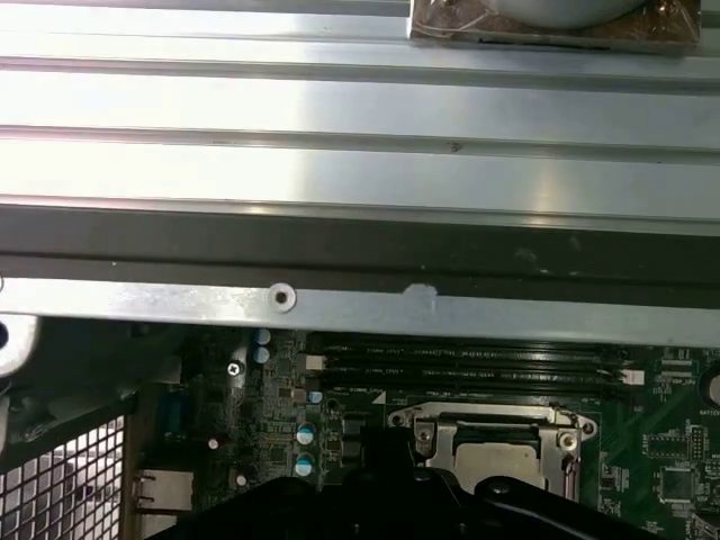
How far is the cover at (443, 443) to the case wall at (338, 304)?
164mm.
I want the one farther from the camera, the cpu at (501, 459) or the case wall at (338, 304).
The cpu.
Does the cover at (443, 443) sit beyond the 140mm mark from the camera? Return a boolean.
True
